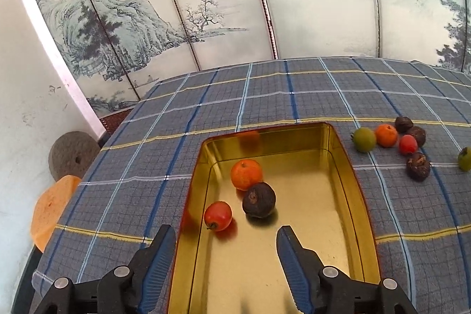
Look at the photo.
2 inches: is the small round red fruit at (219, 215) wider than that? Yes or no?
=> no
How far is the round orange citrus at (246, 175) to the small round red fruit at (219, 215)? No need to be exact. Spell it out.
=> two inches
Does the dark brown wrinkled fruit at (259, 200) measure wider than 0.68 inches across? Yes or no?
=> yes
